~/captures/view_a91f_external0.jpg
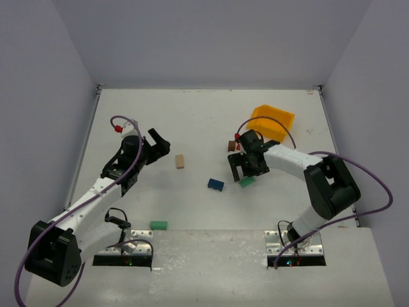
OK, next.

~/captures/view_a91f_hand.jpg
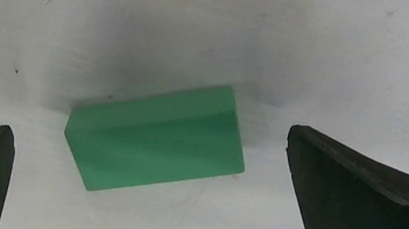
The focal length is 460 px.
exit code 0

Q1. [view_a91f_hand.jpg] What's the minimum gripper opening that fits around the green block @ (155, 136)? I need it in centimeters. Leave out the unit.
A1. 3.1

